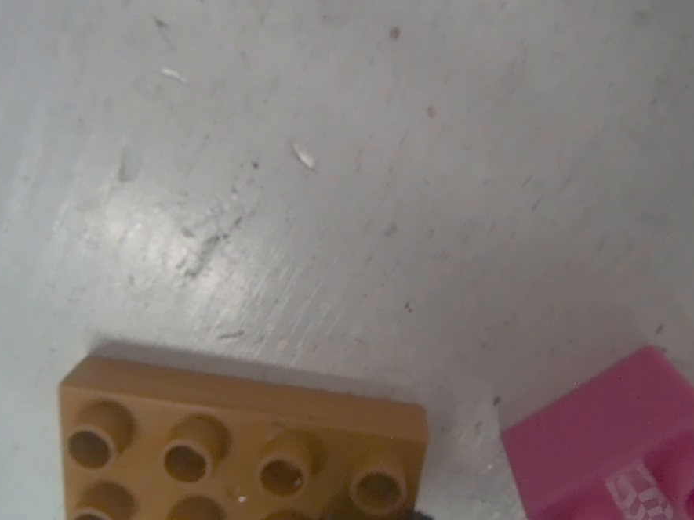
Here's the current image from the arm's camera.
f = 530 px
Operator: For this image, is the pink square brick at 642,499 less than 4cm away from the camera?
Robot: No
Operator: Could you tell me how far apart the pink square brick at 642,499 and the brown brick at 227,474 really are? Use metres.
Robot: 0.065m or so.
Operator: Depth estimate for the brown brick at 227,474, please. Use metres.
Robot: Somewhere near 0.092m.
